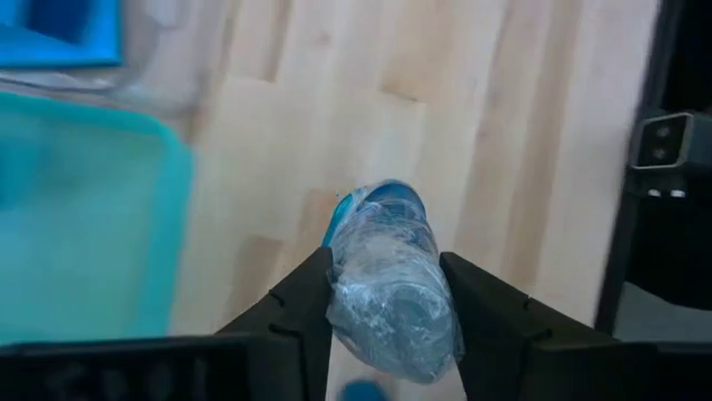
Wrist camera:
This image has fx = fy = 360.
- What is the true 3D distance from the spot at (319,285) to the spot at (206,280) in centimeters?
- 26.1 centimetres.
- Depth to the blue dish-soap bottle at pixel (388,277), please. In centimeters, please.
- 8.4 centimetres.
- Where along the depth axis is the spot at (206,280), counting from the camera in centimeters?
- 30.6 centimetres.
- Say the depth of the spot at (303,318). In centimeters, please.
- 6.5 centimetres.
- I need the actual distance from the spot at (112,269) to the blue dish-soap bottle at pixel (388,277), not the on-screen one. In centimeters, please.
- 30.3 centimetres.
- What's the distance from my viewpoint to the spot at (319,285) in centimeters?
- 8.0 centimetres.
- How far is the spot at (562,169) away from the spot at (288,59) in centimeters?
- 27.3 centimetres.
